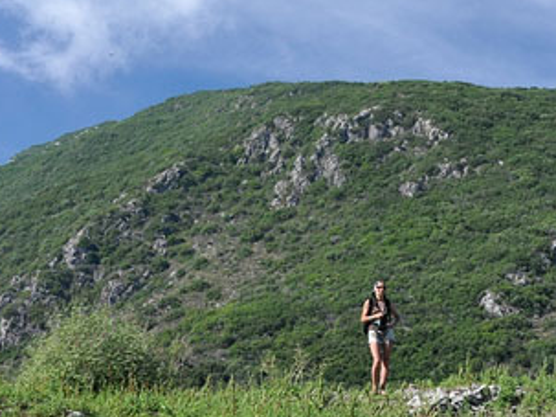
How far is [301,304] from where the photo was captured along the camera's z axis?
72375mm

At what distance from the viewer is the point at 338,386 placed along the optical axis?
16.4 m

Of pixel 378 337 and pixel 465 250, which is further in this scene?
pixel 465 250

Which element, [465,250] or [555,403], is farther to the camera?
[465,250]

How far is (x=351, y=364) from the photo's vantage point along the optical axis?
56051 millimetres

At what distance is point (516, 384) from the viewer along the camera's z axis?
1586 cm

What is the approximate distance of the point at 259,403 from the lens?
587 inches

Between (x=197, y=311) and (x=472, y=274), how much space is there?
26590 mm

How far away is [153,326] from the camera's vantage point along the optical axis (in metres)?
77.5

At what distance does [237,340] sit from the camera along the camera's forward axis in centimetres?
6789

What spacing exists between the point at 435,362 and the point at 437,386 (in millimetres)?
41192

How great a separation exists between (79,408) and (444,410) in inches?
252

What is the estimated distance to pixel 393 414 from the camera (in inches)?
553

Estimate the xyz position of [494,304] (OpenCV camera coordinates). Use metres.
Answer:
(18.02, 7.94, 66.01)

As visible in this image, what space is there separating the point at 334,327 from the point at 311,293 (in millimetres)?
9696

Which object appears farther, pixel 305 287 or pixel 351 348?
pixel 305 287

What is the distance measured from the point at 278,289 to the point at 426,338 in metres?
22.5

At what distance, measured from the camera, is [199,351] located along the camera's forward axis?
6651cm

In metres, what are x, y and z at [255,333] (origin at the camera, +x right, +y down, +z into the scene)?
(-1.64, 10.43, 68.85)

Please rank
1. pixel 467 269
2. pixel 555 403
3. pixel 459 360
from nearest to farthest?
pixel 555 403
pixel 459 360
pixel 467 269

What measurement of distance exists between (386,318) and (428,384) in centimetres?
159

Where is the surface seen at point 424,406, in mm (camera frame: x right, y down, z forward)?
(2724, 3632, 14861)

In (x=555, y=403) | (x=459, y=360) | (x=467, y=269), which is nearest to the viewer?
(x=555, y=403)
